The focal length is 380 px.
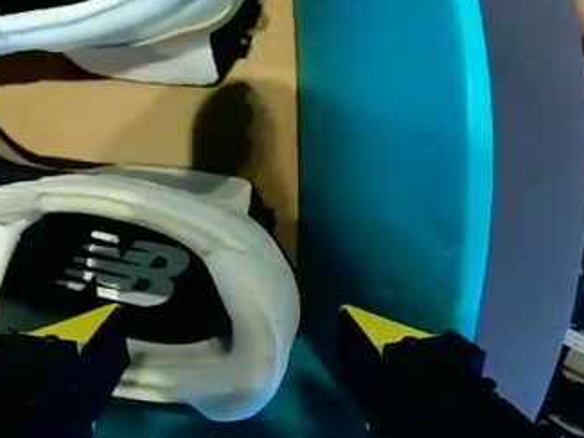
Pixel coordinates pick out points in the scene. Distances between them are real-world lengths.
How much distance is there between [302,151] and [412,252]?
0.108 metres

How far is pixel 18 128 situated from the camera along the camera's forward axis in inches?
6.47

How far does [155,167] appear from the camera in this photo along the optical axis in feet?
0.600

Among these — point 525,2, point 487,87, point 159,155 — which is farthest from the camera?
point 525,2

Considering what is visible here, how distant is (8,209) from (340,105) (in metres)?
0.130

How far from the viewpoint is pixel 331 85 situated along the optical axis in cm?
15.8

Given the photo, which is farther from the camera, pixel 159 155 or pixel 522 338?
pixel 522 338

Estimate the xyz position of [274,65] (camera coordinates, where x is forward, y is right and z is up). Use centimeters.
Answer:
(19.6, -0.8, 8.4)

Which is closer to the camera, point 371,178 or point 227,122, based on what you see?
point 371,178

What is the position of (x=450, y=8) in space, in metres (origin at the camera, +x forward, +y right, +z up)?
(0.078, 0.042, 0.050)

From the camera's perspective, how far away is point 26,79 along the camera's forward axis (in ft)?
0.527

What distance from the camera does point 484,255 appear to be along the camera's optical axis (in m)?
0.087

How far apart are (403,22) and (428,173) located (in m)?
0.045

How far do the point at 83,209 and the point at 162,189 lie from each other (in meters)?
0.025

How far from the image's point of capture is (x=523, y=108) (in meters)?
0.260

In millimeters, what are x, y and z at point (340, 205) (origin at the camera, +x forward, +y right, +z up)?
(160, 21, 5)

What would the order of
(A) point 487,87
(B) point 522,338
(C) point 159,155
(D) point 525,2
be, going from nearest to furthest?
(A) point 487,87 → (C) point 159,155 → (D) point 525,2 → (B) point 522,338

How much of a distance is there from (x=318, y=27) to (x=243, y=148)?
0.246ft

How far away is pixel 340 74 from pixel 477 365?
0.121 meters

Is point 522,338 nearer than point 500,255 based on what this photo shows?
No

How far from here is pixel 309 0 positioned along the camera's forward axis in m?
0.171

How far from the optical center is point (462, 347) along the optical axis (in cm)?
8.1

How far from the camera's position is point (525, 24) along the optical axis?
9.91 inches
